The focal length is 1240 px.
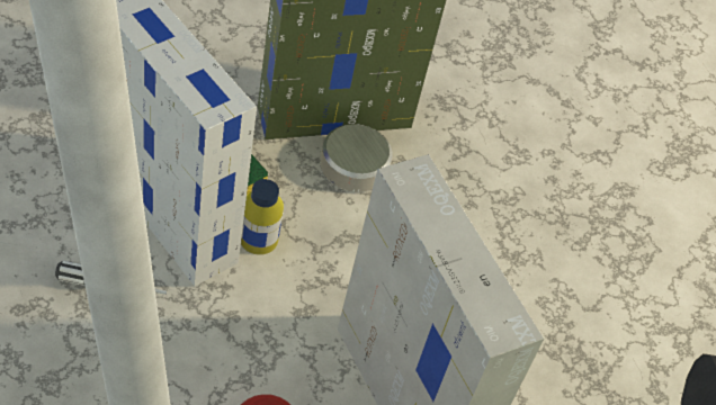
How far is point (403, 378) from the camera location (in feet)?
4.057

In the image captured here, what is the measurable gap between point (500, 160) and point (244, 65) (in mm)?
349

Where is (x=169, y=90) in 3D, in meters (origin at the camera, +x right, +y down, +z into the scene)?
(-0.183, -0.109, 1.203)

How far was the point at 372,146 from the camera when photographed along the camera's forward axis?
1.501 m

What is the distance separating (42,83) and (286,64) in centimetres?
32.6

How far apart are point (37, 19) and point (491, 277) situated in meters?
0.508

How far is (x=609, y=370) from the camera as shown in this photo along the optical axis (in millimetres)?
1397

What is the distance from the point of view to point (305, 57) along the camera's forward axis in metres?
1.426

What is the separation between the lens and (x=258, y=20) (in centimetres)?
165.3

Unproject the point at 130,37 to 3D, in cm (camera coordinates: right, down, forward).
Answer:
(-22.6, -16.4, 123.2)

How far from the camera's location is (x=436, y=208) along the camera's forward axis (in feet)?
3.724

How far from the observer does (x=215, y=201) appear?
128.1 centimetres

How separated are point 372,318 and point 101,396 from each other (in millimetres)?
293

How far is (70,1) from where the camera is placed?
71.2 centimetres
